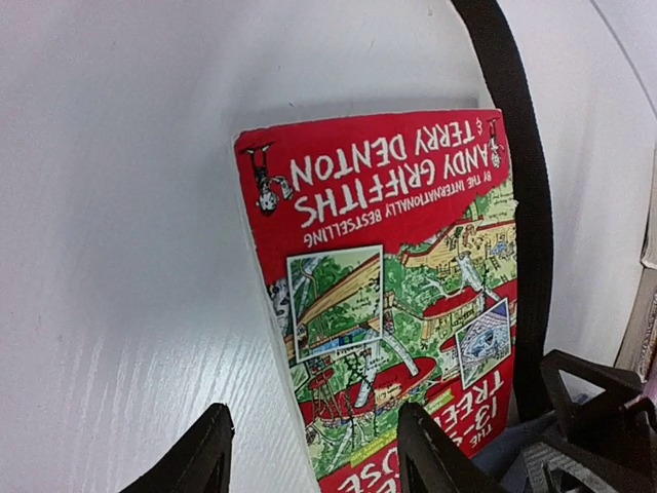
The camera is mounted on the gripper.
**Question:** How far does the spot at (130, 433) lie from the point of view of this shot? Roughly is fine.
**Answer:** I'd say 12cm.

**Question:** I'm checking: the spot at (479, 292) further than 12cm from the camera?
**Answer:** Yes.

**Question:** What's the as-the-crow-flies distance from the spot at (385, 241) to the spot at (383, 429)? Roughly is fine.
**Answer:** Estimated: 9cm.

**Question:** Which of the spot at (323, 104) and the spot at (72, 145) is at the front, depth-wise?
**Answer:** It looks like the spot at (72, 145) is nearer.

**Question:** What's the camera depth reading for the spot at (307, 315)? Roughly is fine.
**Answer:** About 12cm.

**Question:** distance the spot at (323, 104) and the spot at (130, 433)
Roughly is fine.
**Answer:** That's roughly 16cm.

